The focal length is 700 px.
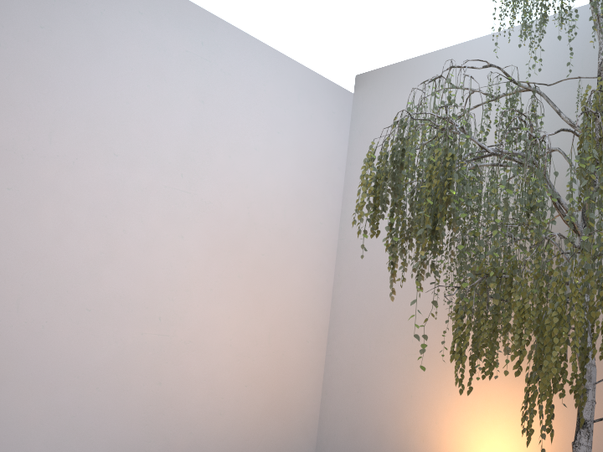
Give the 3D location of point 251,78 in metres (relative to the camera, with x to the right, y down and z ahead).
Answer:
(-0.33, -0.99, 5.11)

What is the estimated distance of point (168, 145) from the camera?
4635 mm

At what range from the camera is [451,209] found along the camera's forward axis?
122 inches

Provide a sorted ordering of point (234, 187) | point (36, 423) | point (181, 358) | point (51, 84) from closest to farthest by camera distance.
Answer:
1. point (36, 423)
2. point (51, 84)
3. point (181, 358)
4. point (234, 187)

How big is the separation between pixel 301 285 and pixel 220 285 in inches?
26.3

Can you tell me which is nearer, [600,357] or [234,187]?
[600,357]

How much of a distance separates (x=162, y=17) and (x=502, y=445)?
130 inches

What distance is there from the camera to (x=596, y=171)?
2434mm

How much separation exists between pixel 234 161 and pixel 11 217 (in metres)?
1.39

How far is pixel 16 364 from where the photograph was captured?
155 inches

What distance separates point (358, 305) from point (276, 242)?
2.38 ft

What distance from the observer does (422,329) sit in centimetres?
465

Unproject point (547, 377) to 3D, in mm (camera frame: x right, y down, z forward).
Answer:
(818, 514, 2255)

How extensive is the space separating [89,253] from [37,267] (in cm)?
27

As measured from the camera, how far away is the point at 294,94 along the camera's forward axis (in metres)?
5.35

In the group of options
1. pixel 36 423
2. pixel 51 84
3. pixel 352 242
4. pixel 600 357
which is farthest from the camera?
pixel 352 242

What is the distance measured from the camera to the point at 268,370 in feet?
16.1

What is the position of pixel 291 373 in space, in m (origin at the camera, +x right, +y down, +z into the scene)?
(-0.06, 1.03, 5.04)

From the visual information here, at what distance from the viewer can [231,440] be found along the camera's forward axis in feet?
15.3

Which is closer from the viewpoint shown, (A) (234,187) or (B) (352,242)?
(A) (234,187)

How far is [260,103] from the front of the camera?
5.13 metres

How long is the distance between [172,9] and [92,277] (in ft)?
5.61

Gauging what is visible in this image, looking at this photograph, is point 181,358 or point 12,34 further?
point 181,358
